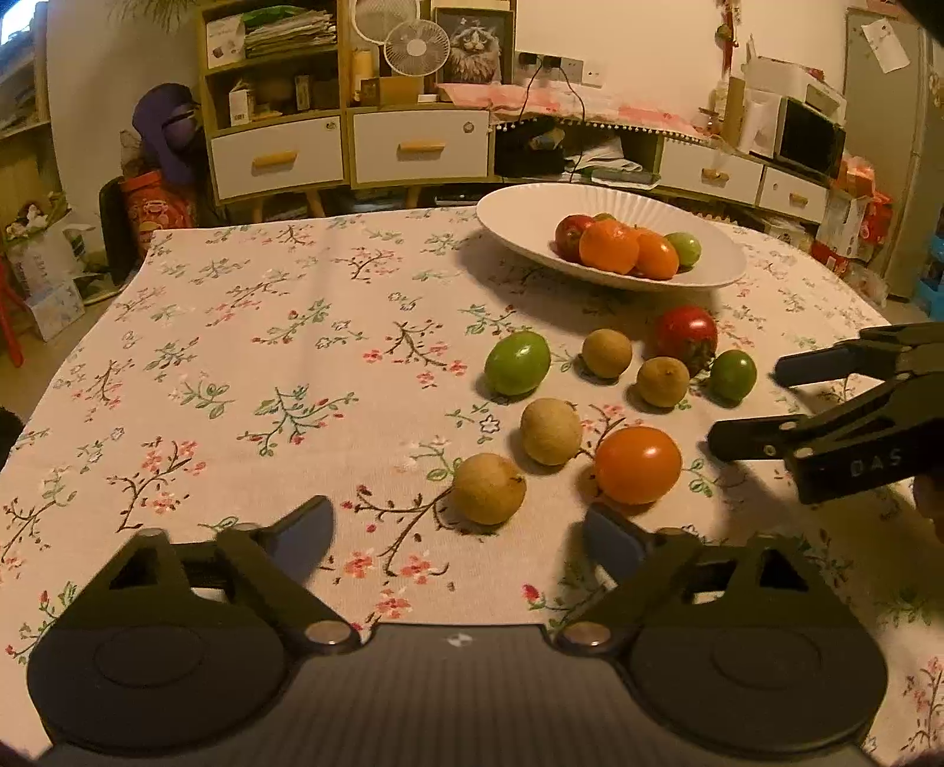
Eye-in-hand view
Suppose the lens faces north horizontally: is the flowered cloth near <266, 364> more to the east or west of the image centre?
West.
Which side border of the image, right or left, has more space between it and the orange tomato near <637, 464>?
Left.
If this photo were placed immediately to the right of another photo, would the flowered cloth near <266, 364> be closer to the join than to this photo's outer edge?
Yes.
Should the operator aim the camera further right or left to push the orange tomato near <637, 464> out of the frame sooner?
Left.
